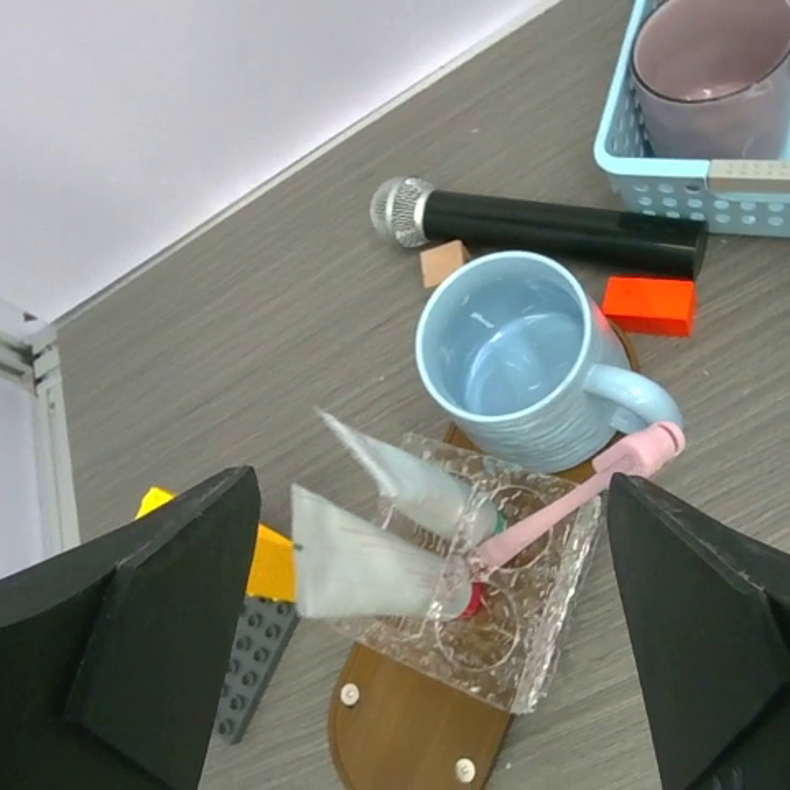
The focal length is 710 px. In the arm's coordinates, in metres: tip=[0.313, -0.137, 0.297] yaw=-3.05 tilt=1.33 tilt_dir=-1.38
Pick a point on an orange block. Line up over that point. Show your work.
Orange block: at (649, 303)
Where the gripper would land: (626, 632)
Offset right in the image ≈ 0.038 m
Offset up in the image ≈ 0.180 m
Image right, in the arm's axes = (cos(yaw), sin(yaw)) = (cos(-3.05), sin(-3.05)) = (-0.996, -0.091)
Image up, in the arm's axes = (-sin(yaw), cos(yaw)) = (0.091, -0.996)
Move = offset right × image right + offset up × image up = 0.038 × (-0.996, -0.091) + 0.180 × (0.091, -0.996) = (-0.021, -0.183) m
New position = tip + move = (0.313, -0.137) + (-0.021, -0.183) = (0.292, -0.320) m
Distance to move = √((-0.021)² + (-0.183)²) = 0.184 m
Lined up to begin with (within 0.02 m)? 0.184 ≥ 0.02, so no
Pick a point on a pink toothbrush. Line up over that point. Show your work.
Pink toothbrush: at (644, 451)
Where the gripper would land: (626, 632)
Offset right in the image ≈ 0.036 m
Offset up in the image ≈ 0.036 m
Image right, in the arm's axes = (cos(yaw), sin(yaw)) = (cos(-3.05), sin(-3.05)) = (-0.996, -0.091)
Image up, in the arm's axes = (-sin(yaw), cos(yaw)) = (0.091, -0.996)
Move = offset right × image right + offset up × image up = 0.036 × (-0.996, -0.091) + 0.036 × (0.091, -0.996) = (-0.033, -0.039) m
New position = tip + move = (0.313, -0.137) + (-0.033, -0.039) = (0.280, -0.176) m
Distance to move = √((-0.033)² + (-0.039)²) = 0.051 m
Lined up to begin with (within 0.02 m)? 0.051 ≥ 0.02, so no
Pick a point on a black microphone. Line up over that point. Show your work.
Black microphone: at (420, 214)
Where the gripper would land: (626, 632)
Offset right in the image ≈ -0.101 m
Offset up in the image ≈ 0.273 m
Image right, in the arm's axes = (cos(yaw), sin(yaw)) = (cos(-3.05), sin(-3.05)) = (-0.996, -0.091)
Image up, in the arm's axes = (-sin(yaw), cos(yaw)) = (0.091, -0.996)
Move = offset right × image right + offset up × image up = -0.101 × (-0.996, -0.091) + 0.273 × (0.091, -0.996) = (0.125, -0.263) m
New position = tip + move = (0.313, -0.137) + (0.125, -0.263) = (0.438, -0.400) m
Distance to move = √(0.125² + (-0.263)²) = 0.291 m
Lined up to begin with (within 0.02 m)? 0.291 ≥ 0.02, so no
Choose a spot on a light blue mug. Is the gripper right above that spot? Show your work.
Light blue mug: at (527, 374)
Where the gripper would land: (626, 632)
Offset right in the image ≈ -0.037 m
Offset up in the image ≈ 0.145 m
Image right, in the arm's axes = (cos(yaw), sin(yaw)) = (cos(-3.05), sin(-3.05)) = (-0.996, -0.091)
Image up, in the arm's axes = (-sin(yaw), cos(yaw)) = (0.091, -0.996)
Move = offset right × image right + offset up × image up = -0.037 × (-0.996, -0.091) + 0.145 × (0.091, -0.996) = (0.050, -0.141) m
New position = tip + move = (0.313, -0.137) + (0.050, -0.141) = (0.363, -0.278) m
Distance to move = √(0.050² + (-0.141)²) = 0.150 m
Lined up (within 0.02 m)? 0.150 ≥ 0.02, so no
